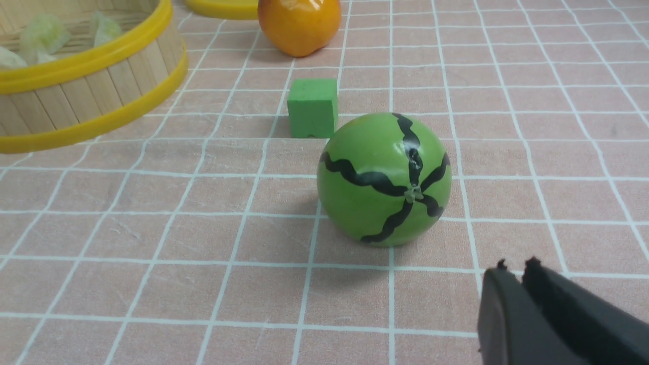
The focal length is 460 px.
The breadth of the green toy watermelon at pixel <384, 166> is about seven centimetres.
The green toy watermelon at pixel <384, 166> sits twenty-three centimetres from the camera.
